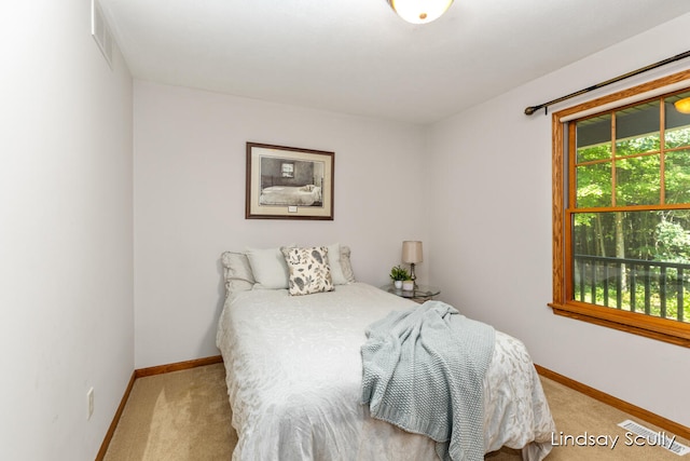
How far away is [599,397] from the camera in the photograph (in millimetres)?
2412

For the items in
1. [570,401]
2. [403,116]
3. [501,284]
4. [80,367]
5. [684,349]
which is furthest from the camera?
[403,116]

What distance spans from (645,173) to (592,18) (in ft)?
3.51

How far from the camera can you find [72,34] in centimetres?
148

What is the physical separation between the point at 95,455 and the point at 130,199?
1.77 m

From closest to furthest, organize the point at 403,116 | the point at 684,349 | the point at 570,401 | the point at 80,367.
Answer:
the point at 80,367 → the point at 684,349 → the point at 570,401 → the point at 403,116

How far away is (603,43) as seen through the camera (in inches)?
90.1

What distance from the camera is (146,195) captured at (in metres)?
2.86

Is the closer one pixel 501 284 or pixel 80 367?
pixel 80 367

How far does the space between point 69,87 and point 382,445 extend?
77.9 inches

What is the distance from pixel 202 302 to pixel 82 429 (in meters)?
1.53

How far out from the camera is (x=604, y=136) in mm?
2518

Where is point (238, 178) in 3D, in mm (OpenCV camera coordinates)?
(-1007, -491, 3188)

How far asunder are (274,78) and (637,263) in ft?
10.00

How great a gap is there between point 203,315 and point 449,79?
298cm

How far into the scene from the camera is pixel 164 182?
2.91 meters

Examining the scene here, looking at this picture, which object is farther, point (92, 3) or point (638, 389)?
point (638, 389)

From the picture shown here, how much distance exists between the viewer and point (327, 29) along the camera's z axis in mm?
2104

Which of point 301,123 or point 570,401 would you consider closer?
point 570,401

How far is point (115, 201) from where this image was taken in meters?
2.22

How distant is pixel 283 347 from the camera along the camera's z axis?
5.37 feet

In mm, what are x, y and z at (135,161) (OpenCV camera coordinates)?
(-1756, -578, 2814)

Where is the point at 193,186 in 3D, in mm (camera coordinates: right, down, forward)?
(-1359, -397, 3016)
